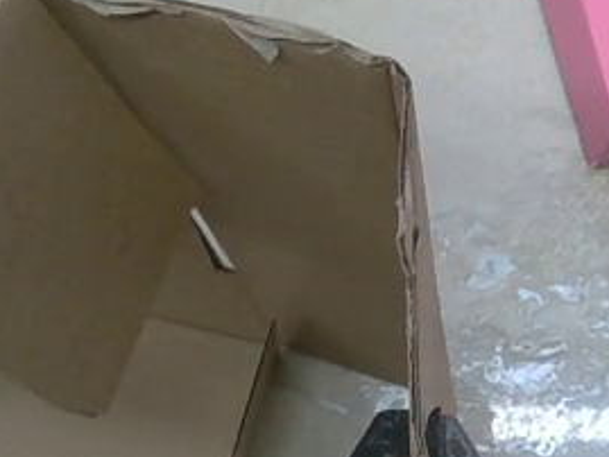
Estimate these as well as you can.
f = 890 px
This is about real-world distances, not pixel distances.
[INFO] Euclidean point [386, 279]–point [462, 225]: 99 mm
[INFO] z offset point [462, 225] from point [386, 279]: 91 mm
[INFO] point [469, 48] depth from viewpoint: 333 mm
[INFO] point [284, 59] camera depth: 153 mm
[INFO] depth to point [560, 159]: 310 mm
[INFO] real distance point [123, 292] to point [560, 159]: 175 mm
